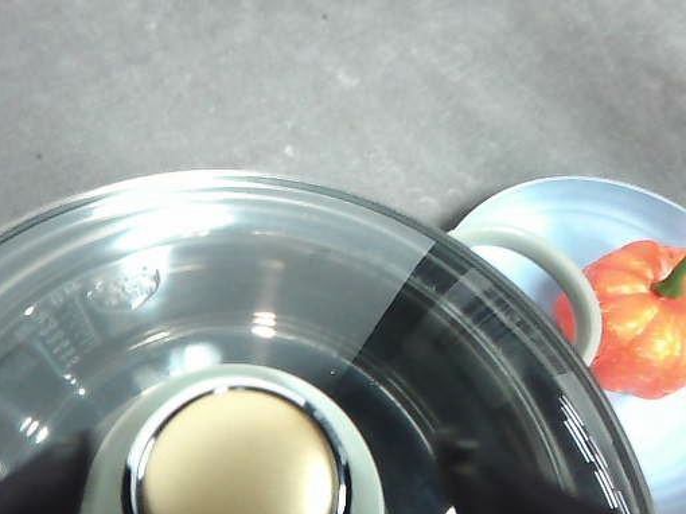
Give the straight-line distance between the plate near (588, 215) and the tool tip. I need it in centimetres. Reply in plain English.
The distance separating the plate near (588, 215) from the fingertips is 33.0 centimetres.
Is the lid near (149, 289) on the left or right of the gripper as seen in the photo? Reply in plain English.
To bring the tool in line with the lid near (149, 289), nudge it left.
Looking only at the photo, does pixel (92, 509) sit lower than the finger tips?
Yes.
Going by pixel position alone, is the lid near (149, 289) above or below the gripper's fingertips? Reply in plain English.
The lid near (149, 289) appears above the gripper's fingertips in the picture.
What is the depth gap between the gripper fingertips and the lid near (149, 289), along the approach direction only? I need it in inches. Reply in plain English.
Moving straight along its axis, the tool tip reaches the level of the lid near (149, 289) after 3.6 inches.
